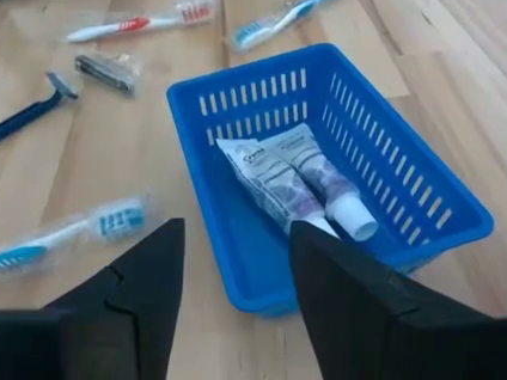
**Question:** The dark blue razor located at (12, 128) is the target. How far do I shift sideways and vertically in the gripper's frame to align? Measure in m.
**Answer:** Left: 0.178 m / down: 0.029 m

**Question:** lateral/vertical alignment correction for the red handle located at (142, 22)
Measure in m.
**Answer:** Left: 0.080 m / up: 0.056 m

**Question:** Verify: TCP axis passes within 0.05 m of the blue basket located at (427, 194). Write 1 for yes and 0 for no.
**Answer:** 0

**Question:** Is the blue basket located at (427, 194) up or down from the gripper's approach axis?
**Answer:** Down

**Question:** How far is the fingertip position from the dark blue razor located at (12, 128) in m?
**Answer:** About 0.289 m

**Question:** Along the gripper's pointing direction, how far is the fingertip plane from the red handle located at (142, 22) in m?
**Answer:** About 0.339 m

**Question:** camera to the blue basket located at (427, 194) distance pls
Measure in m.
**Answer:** About 0.187 m

